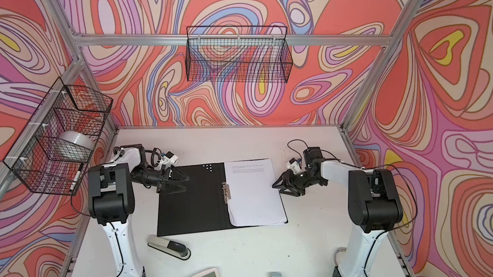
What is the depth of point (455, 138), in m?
0.685
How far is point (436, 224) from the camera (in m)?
0.750
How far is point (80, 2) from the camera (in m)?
0.829
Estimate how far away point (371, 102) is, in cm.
108.1
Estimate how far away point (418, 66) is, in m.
0.827
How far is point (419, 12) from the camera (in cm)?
82.8
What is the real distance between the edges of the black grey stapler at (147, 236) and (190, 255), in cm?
16.6
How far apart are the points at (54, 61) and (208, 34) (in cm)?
55.3
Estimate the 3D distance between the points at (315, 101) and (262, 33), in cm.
43.2
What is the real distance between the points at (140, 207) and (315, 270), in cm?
67.1
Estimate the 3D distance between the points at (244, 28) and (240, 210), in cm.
69.8
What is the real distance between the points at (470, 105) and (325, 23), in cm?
52.1
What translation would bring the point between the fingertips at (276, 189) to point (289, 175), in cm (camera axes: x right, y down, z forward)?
2.8, -6.3, -8.5
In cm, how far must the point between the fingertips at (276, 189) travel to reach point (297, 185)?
11.0
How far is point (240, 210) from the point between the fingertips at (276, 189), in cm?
17.9
